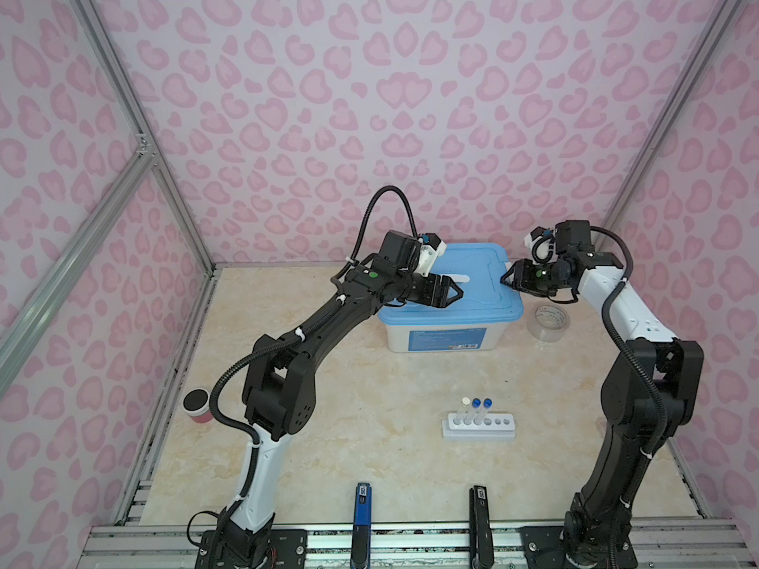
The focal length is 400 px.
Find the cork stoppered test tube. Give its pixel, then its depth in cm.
(465, 401), 76.9 cm
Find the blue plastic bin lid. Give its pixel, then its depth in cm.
(478, 268), 96.6 cm
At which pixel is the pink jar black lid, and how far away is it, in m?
(195, 403), 0.885 m
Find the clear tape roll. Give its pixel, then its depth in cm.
(548, 323), 108.1 cm
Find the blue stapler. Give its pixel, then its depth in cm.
(361, 545), 70.9 cm
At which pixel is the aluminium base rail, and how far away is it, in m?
(672, 556), 0.742 m
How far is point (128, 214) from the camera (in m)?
0.901
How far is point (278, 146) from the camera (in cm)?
97.6
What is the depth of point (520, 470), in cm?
84.7
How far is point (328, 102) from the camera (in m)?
0.903
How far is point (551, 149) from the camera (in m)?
0.983
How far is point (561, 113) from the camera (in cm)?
92.4
